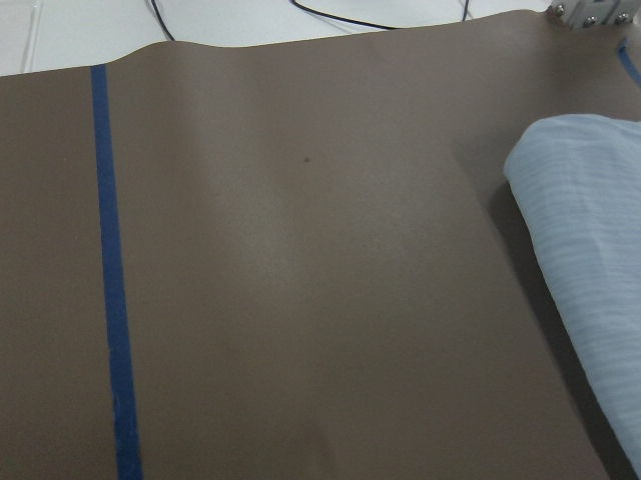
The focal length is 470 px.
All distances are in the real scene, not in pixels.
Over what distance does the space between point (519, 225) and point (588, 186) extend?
0.149 feet

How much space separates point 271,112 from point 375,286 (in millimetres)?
143

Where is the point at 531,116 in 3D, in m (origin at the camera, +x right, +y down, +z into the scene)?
(0.152, -0.092, 0.337)

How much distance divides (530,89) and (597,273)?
167 millimetres

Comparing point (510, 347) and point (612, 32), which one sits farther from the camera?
point (612, 32)

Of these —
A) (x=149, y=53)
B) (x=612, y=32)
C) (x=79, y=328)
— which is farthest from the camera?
(x=612, y=32)

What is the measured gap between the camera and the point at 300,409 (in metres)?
0.219

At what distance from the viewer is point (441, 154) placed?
0.310 m

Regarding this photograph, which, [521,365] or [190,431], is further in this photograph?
[521,365]

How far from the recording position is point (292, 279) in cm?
25.3

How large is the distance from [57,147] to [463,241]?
9.99 inches

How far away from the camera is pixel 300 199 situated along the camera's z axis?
0.923 ft

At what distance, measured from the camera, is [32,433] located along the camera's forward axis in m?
0.205

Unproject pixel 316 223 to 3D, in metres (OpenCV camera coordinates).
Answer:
(-0.002, -0.011, 0.273)

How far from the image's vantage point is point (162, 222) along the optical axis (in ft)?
0.870

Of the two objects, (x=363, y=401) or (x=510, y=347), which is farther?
(x=510, y=347)

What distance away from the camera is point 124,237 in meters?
0.258

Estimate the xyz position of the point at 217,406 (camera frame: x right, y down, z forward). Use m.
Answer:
(-0.048, 0.076, 0.217)

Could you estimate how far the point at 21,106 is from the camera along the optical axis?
0.302 m

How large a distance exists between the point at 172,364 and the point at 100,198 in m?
0.111

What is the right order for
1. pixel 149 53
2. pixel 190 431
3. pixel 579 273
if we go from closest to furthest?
pixel 190 431, pixel 579 273, pixel 149 53

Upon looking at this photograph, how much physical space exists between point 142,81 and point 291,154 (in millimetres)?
120

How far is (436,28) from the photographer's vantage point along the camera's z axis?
0.380 m
